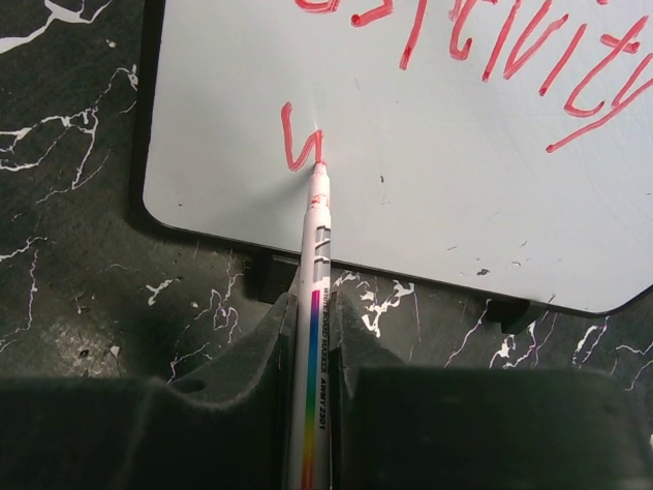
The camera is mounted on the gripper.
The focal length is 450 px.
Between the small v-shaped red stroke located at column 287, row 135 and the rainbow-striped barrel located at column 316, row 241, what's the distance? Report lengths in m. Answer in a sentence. A string stretched from the small v-shaped red stroke located at column 287, row 135 to the rainbow-striped barrel located at column 316, row 241 would measure 0.048 m.
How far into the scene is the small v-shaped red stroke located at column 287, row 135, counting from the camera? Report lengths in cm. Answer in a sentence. The camera sees the small v-shaped red stroke located at column 287, row 135 at a depth of 17.4 cm.
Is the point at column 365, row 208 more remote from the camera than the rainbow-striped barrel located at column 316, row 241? Yes
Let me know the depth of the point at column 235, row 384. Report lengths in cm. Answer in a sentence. Along the camera's viewing axis, the point at column 235, row 384 is 7.5 cm out.
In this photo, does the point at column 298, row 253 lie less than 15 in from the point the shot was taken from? Yes
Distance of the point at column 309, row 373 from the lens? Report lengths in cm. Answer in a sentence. The z-distance from the camera to the point at column 309, row 373 is 11.4 cm.
